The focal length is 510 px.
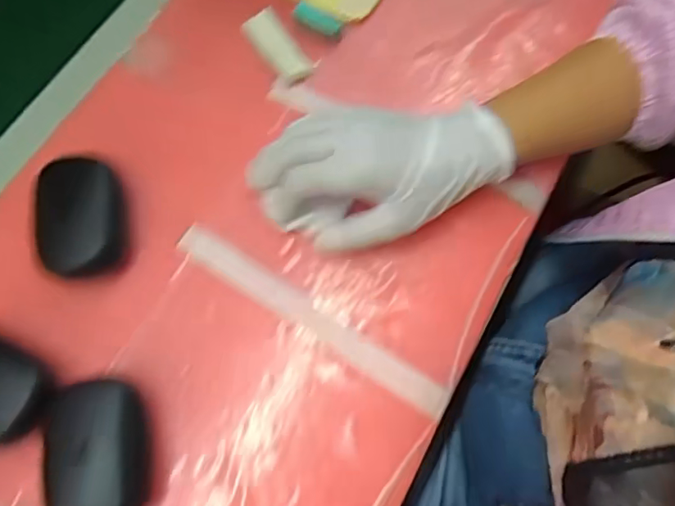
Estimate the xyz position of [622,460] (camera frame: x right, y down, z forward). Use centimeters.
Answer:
(11.6, 8.5, 20.5)

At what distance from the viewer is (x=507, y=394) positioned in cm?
37.2

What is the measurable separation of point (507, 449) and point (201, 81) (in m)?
0.36

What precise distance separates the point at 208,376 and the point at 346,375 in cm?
8.8

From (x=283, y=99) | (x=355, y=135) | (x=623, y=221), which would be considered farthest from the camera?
(x=283, y=99)

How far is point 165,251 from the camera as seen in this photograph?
361mm

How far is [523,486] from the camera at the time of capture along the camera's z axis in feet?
1.13

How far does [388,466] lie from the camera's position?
1.013ft

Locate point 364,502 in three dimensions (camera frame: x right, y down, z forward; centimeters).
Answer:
(1.6, 14.8, 30.2)

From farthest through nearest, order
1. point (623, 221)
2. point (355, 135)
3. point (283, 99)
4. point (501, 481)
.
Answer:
point (283, 99) → point (501, 481) → point (355, 135) → point (623, 221)

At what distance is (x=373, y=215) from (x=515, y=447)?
193 mm

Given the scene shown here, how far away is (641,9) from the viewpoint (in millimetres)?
322

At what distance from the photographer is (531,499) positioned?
33.9 centimetres

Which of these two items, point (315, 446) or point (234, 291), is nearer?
point (315, 446)

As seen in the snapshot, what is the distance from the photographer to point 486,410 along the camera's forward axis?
384 millimetres

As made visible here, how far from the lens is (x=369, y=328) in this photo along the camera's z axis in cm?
33.7

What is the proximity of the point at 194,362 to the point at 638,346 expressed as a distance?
25.0 cm

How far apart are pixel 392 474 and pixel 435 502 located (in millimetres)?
131

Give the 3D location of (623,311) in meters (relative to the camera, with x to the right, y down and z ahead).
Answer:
(0.134, 0.027, 0.234)

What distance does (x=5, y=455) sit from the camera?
0.32 m

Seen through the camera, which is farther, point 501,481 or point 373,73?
point 373,73

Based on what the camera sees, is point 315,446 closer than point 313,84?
Yes

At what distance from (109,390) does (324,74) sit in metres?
0.27
